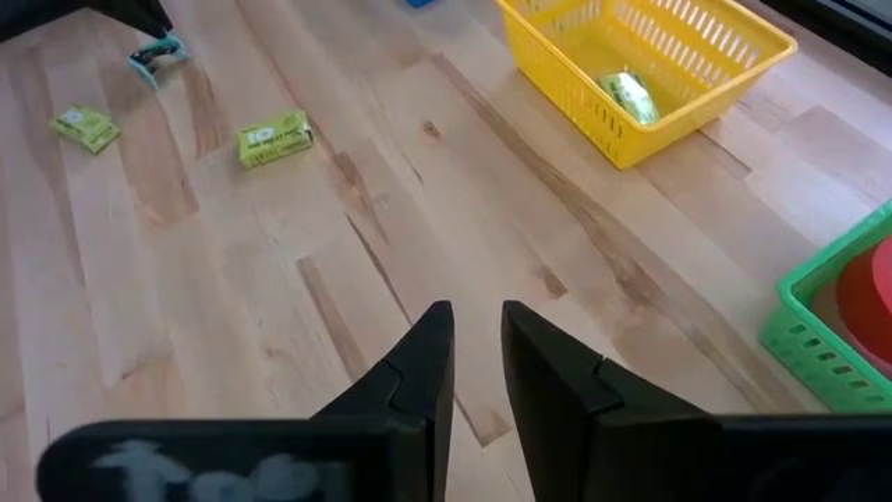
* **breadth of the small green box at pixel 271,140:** 2.8 centimeters
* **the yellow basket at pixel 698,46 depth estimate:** 30.2 centimeters
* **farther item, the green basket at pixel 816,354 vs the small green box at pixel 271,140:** The small green box
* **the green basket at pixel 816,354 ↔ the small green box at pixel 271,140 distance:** 34.1 centimeters
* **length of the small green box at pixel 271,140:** 5.3 centimeters
